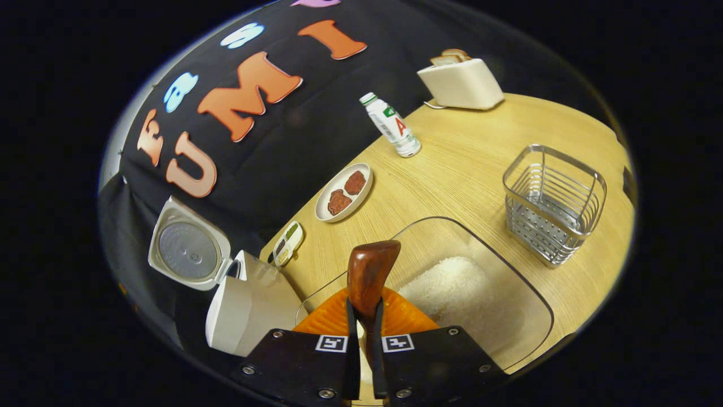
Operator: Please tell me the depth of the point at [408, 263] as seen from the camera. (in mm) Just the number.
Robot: 250
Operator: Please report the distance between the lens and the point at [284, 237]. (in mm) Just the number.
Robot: 601
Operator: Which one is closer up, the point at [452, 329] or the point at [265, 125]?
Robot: point at [452, 329]
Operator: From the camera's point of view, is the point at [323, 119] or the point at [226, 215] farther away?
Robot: point at [226, 215]
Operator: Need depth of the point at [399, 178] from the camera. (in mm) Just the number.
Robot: 394
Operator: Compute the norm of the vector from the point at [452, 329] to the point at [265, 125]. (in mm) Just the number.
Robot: 760
